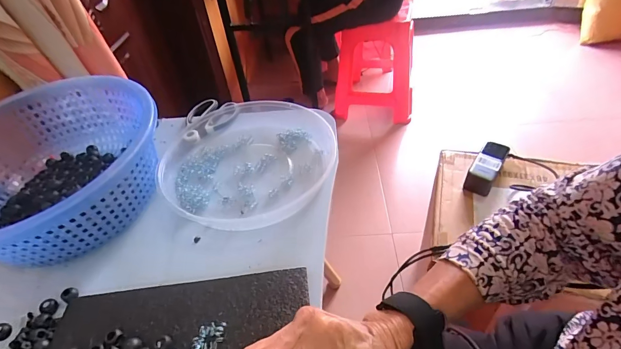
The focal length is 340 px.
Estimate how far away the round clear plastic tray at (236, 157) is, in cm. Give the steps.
Edges: (157, 167), (335, 167)
Actual size ≈ 25.2 cm
Size in the image = 335 - 157 = 178 px
Depth = focal length × actual size / size in the image = 340 × 25.2 / 178 = 48.1 cm
